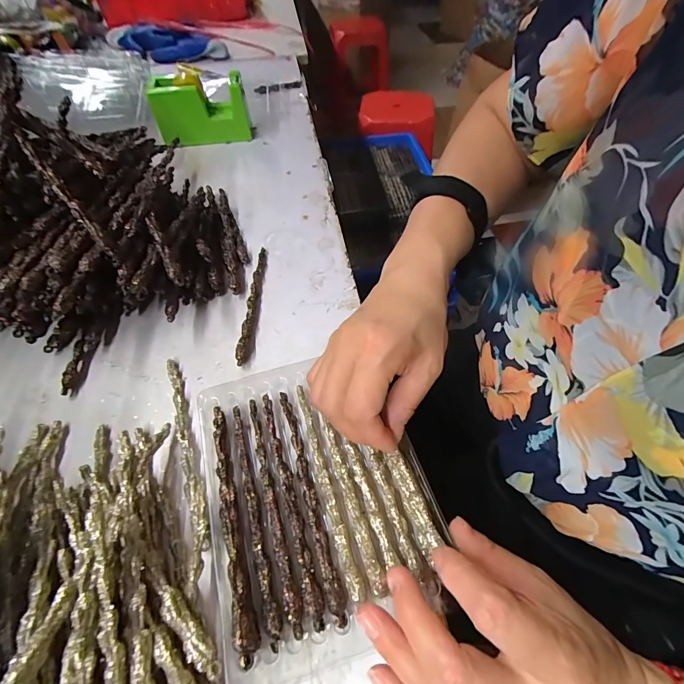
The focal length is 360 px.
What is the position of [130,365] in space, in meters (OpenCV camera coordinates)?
(-0.187, 0.021, 0.318)

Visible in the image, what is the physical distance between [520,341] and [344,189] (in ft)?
3.330

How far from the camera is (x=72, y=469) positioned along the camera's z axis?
265mm

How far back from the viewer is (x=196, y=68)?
69.0 centimetres

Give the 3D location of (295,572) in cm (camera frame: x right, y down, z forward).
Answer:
(-2.8, 13.9, 21.8)

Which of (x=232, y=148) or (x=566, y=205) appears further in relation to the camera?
(x=232, y=148)

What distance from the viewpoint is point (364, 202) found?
122.4 centimetres

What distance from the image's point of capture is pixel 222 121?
523 mm

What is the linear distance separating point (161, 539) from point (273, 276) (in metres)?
0.250

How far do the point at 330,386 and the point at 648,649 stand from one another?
0.263 m

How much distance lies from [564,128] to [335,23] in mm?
2307

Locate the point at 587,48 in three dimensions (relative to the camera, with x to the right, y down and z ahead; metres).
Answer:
(0.164, -0.196, 0.241)

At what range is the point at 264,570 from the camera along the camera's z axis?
0.218m

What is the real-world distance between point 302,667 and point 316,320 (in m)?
0.249

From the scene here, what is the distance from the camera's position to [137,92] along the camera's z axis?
0.530 m

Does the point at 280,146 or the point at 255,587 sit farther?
the point at 280,146

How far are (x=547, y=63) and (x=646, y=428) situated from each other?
27.2cm

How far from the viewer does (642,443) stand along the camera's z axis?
0.173 metres

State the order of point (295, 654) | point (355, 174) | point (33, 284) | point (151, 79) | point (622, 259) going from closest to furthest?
point (622, 259) → point (295, 654) → point (33, 284) → point (151, 79) → point (355, 174)

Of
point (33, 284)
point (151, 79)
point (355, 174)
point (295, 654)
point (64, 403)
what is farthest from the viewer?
point (355, 174)

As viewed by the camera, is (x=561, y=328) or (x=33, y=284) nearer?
(x=561, y=328)

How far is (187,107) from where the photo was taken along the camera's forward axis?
0.495 meters

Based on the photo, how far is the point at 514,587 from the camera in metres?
0.195
